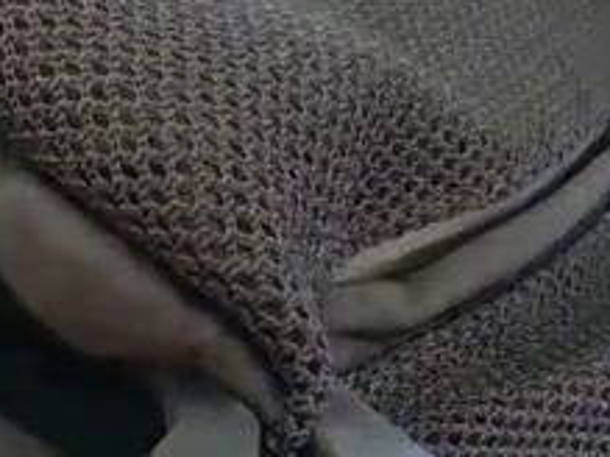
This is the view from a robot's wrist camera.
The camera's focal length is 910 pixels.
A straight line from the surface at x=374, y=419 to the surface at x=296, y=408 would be 0.3 inches long.
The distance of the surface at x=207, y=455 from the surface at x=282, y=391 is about 0.7 inches.
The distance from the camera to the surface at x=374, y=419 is 3.7 inches.
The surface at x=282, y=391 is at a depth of 3.9 inches.
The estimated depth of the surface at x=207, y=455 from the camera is 3.2 inches.
